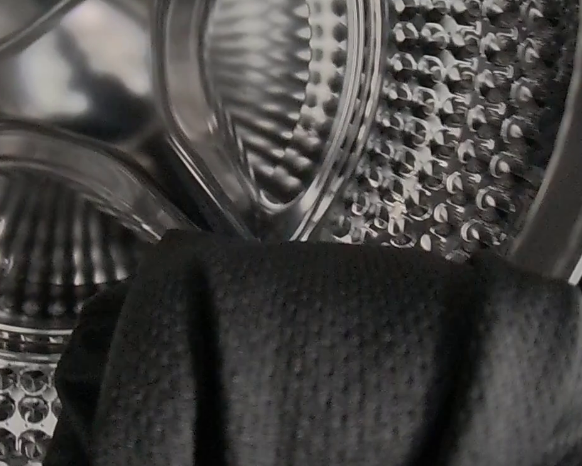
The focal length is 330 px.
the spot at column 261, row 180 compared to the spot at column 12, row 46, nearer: The spot at column 12, row 46
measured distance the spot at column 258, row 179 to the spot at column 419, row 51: 181 millimeters
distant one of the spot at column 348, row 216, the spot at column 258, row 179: The spot at column 348, row 216
